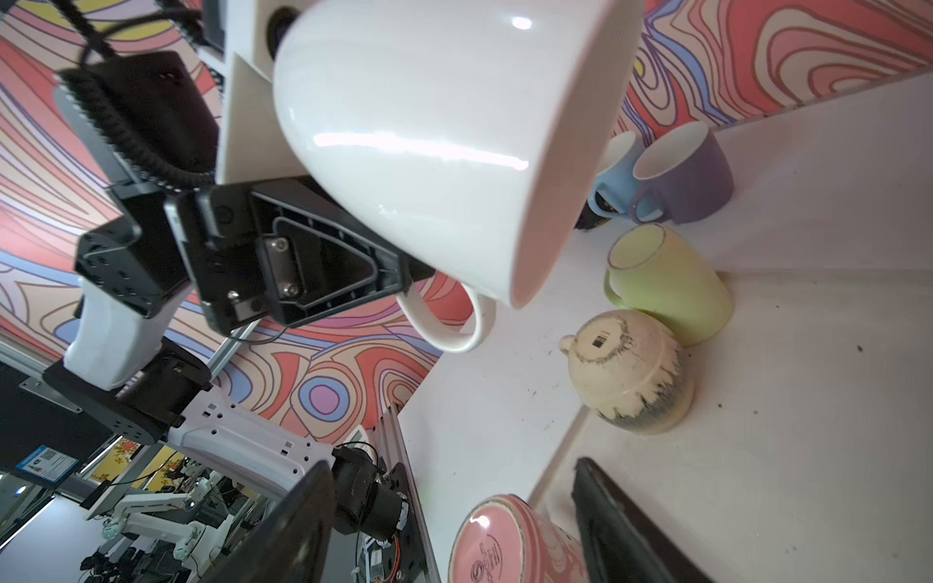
Question: Which direction should the handle at (432, 329) be pushed, away from the camera or toward the camera, so it ends up the same distance from the lens as the pink mug at (510, 545)? Return JSON.
Answer: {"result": "away from the camera"}

Question: Which of the pink mug at (510, 545) or the handle at (432, 329) has the larger y coordinate if y increases downward in the image? Return JSON.
Answer: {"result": "the pink mug"}

Question: If this photo were rotated 180 degrees, which would then sit nearer the top edge, the white mug at (448, 106) or the pink mug at (510, 545)? Return JSON.
Answer: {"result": "the pink mug"}

Question: If both were the same real size, which would look bigger in the photo: the pink mug at (510, 545) or the white mug at (448, 106)? Return JSON.
Answer: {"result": "the white mug"}

